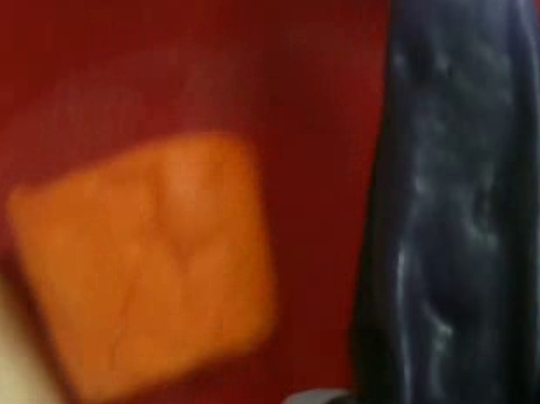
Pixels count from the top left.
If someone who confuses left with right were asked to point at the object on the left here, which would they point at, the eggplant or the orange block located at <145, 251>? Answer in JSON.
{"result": "the eggplant"}

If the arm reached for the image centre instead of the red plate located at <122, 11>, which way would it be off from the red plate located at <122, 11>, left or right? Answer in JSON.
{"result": "right"}

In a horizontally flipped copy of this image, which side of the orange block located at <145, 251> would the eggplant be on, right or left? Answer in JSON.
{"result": "left"}

